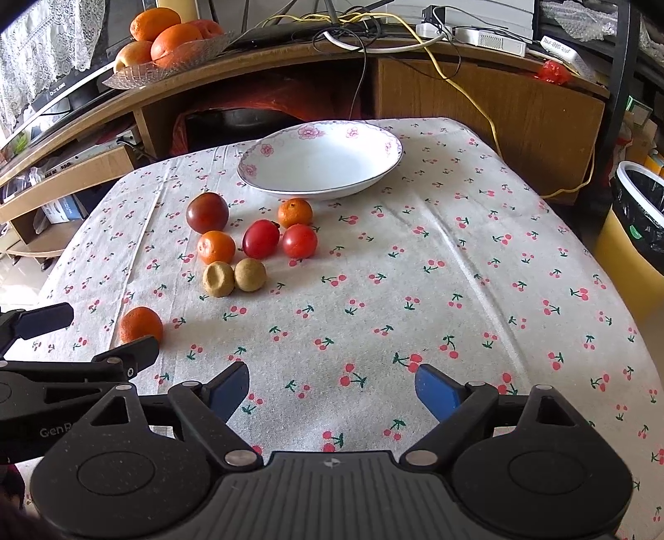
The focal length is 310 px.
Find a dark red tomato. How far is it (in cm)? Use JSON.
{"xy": [261, 237], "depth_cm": 24.6}
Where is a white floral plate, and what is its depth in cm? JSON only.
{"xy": [326, 160], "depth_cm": 34.7}
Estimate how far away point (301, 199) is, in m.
0.270
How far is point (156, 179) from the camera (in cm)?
37.7
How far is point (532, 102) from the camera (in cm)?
35.6
